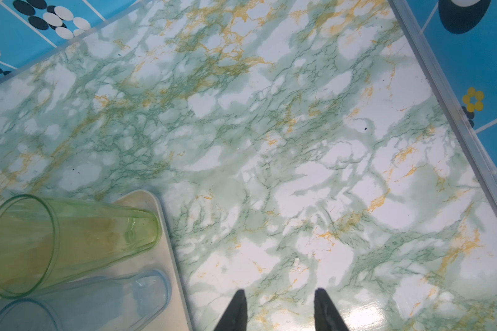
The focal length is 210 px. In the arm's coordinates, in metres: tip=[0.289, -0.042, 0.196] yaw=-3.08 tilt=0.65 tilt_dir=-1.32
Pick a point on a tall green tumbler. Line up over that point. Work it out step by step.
Tall green tumbler: pixel (50, 240)
Where the gripper would land: (295, 249)
Gap right in the image: about -0.197 m
Gap up in the image: about 0.017 m
Image right, in the arm's axes = (cos(yaw), sin(yaw)) = (cos(-3.08), sin(-3.08)) = (-0.998, -0.062)
Image up, in the arm's axes = (-sin(yaw), cos(yaw)) = (0.062, -0.998)
Move = gap right * image right + gap up * image up = -0.197 * (-0.998, -0.062) + 0.017 * (0.062, -0.998) = (0.198, -0.005) m
Target = tip + move = (0.289, -0.042) + (0.198, -0.005) = (0.487, -0.047) m
Length of the move = sqrt(0.198^2 + (-0.005)^2) = 0.198 m
Lined up before the move (within 0.02 m)? 0.198 >= 0.02, so no
